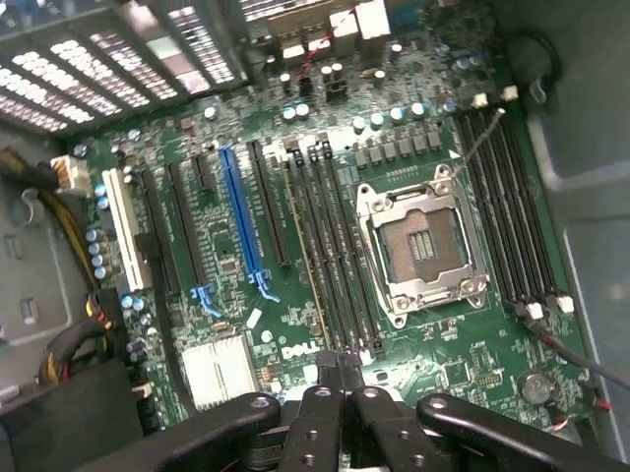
**Question:** Depth to the spot at pixel x=567, y=315, please. Report lengths in centimetres. Just the number.
**Answer:** 26.7

**Question:** Depth to the spot at pixel x=437, y=142, please. Report lengths in centimetres. Just the number.
**Answer:** 26.5

**Question:** Depth to the spot at pixel x=432, y=420, please. Report lengths in centimetres. Just the number.
**Answer:** 9.5

**Question:** Depth to the spot at pixel x=467, y=93, please. Report lengths in centimetres. Just the number.
**Answer:** 26.7

